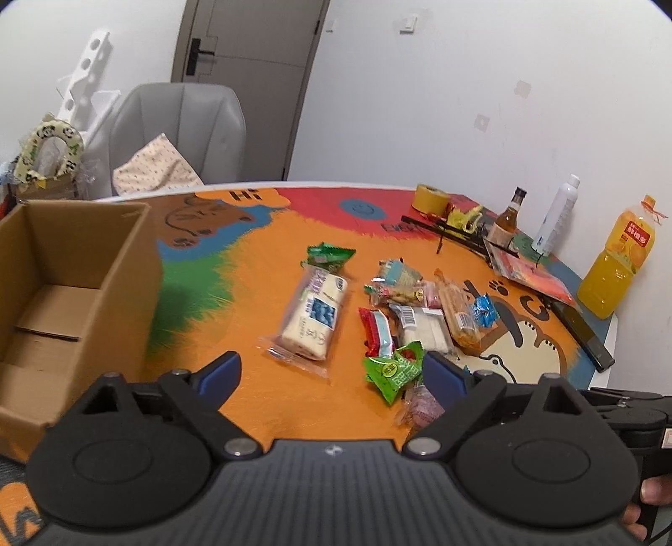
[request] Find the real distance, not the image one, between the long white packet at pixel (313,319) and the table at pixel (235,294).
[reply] 9.7 cm
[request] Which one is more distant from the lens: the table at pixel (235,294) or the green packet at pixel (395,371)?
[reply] the table
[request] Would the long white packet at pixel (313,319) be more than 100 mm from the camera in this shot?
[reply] yes
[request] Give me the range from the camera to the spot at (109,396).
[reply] 7.7 cm
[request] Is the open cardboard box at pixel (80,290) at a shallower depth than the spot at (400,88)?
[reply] yes
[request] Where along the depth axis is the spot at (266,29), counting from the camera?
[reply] 140.2 cm
